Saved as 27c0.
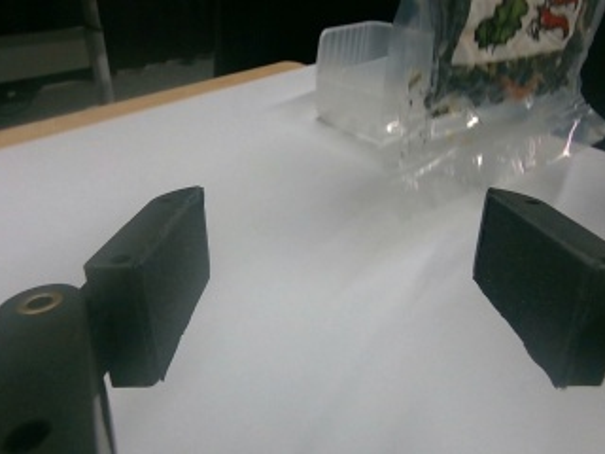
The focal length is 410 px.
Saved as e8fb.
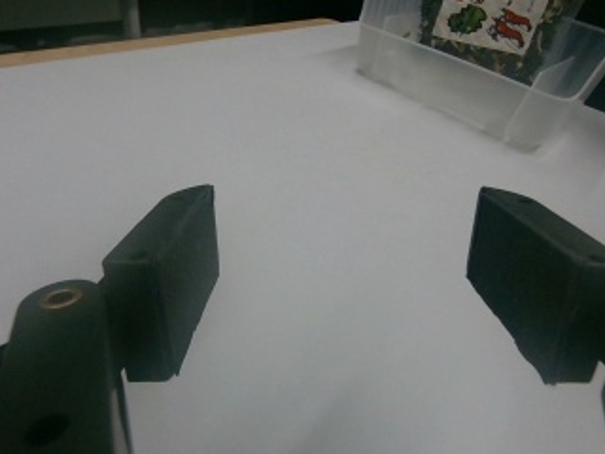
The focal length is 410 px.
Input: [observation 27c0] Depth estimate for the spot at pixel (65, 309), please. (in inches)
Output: Around 2.7 inches.
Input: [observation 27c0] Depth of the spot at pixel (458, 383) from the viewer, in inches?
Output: Around 8.4 inches.
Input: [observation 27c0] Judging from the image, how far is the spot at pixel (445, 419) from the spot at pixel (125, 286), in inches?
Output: Around 7.2 inches.
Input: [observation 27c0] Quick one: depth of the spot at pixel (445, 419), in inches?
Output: Around 7.8 inches.
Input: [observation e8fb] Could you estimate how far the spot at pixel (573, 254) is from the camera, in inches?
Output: Around 2.9 inches.
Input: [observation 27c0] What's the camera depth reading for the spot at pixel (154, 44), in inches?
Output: Around 87.6 inches.
